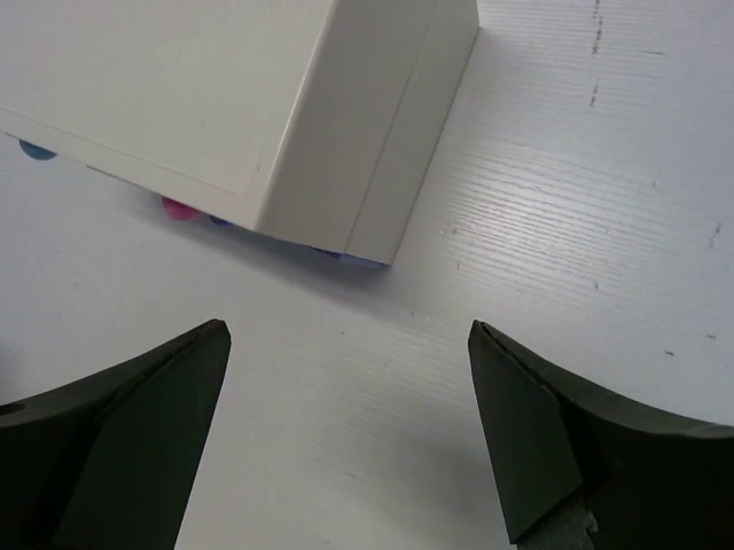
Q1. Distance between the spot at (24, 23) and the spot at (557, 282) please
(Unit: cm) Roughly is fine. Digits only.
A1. 30

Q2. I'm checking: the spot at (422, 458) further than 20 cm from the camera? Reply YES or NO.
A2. YES

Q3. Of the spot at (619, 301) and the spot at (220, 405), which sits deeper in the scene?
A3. spot at (220, 405)

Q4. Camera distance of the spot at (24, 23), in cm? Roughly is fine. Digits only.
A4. 20

